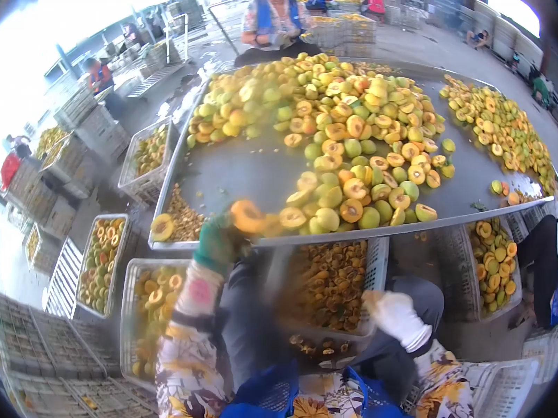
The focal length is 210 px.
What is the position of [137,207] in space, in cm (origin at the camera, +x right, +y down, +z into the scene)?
(-98.1, -1.1, 126.0)

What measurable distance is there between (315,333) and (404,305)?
49.0cm

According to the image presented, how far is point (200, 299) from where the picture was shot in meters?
0.32

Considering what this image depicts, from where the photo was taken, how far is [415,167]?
585mm

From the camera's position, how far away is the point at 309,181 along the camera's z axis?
60.4 centimetres

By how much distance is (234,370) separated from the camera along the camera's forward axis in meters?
0.41

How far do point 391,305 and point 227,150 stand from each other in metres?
0.73

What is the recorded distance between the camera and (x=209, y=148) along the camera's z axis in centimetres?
80.0

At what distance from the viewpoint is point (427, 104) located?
2.497ft

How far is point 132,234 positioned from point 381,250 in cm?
116.4

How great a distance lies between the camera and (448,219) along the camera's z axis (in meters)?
0.49

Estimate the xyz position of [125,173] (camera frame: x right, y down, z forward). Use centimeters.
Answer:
(-98.1, -23.0, 110.7)

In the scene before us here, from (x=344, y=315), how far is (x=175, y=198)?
2.493ft

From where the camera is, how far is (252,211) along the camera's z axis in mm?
390

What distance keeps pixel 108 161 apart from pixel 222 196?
1872 mm

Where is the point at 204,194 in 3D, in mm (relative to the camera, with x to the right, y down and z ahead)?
(-251, -50, 689)

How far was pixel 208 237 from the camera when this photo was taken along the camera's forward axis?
34.5 centimetres
